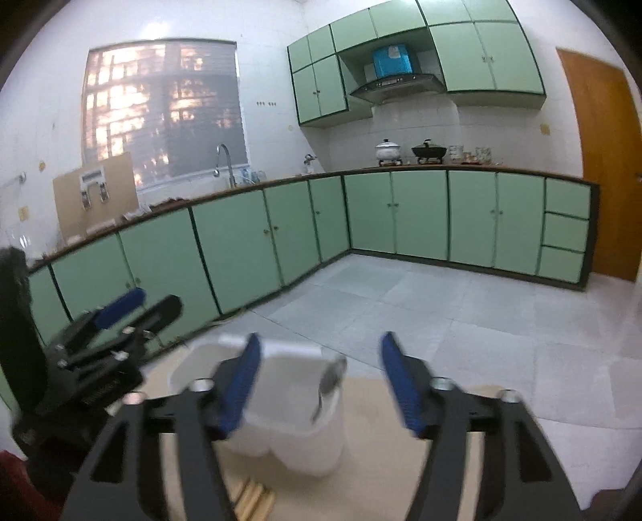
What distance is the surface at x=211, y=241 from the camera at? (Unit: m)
~1.321 m.
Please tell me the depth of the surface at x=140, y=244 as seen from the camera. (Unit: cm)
~101.3 cm.
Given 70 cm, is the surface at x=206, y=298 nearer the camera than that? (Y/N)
N.
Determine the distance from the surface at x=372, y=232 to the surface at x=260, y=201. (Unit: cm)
~106.8 cm.
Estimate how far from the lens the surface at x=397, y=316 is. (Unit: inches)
~51.0 in.
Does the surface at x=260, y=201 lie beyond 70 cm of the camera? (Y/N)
Y.
